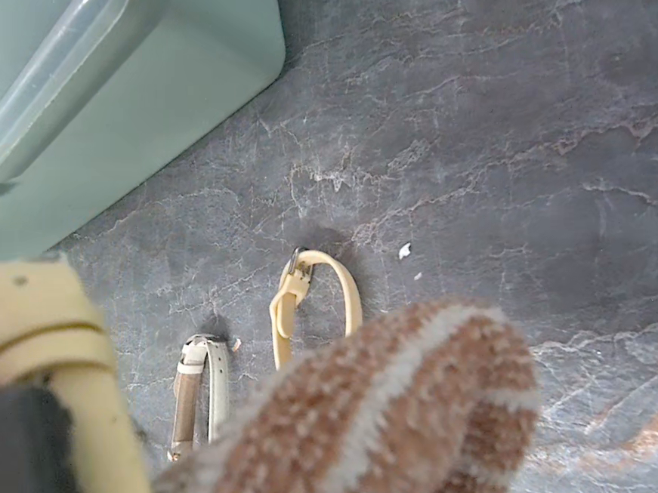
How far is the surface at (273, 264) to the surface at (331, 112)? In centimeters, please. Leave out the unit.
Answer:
8
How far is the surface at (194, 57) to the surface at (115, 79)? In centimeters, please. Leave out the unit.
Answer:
4
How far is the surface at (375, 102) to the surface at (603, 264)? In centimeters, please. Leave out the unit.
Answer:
12
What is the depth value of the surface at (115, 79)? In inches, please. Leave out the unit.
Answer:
10
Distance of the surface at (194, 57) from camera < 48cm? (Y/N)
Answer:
Y.
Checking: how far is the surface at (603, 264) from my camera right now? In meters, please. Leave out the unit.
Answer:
0.19
